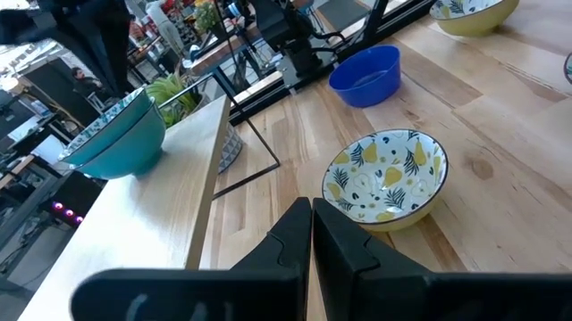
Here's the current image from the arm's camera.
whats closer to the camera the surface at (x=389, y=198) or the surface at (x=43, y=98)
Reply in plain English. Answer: Comparing how far the surface at (x=389, y=198) and the surface at (x=43, y=98) are from the camera, the nearer is the surface at (x=389, y=198).
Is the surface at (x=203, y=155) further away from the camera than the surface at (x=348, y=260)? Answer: yep
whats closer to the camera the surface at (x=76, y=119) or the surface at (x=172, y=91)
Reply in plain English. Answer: Of the surface at (x=76, y=119) and the surface at (x=172, y=91), the shallower in depth is the surface at (x=172, y=91).
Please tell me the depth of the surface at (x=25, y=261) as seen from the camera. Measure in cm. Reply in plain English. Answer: In camera coordinates, the surface at (x=25, y=261) has a depth of 284.7 cm.
